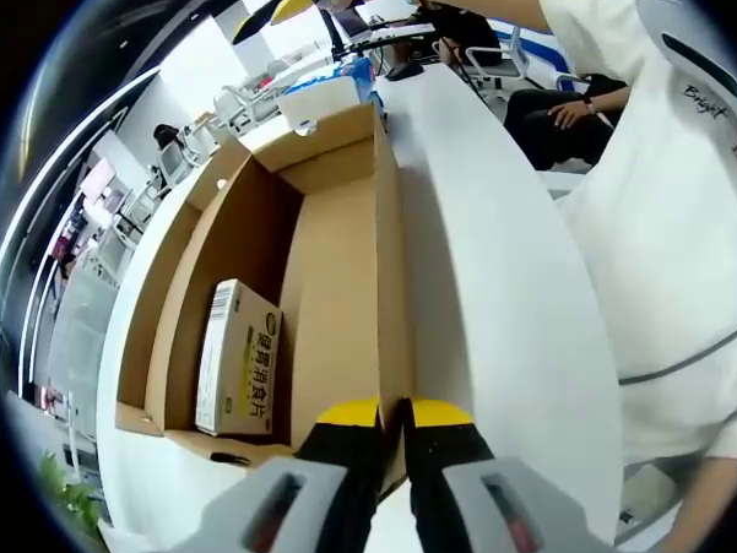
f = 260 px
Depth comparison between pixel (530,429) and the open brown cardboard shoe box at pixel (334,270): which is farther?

The open brown cardboard shoe box at pixel (334,270).

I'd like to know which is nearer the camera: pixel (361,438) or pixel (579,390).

Pixel (361,438).

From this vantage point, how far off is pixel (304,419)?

17.7 cm.

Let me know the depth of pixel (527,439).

11.8 cm.

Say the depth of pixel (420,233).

23.0 cm.

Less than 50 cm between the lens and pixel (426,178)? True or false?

True.

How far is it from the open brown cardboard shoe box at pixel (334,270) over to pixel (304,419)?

13.3 cm.

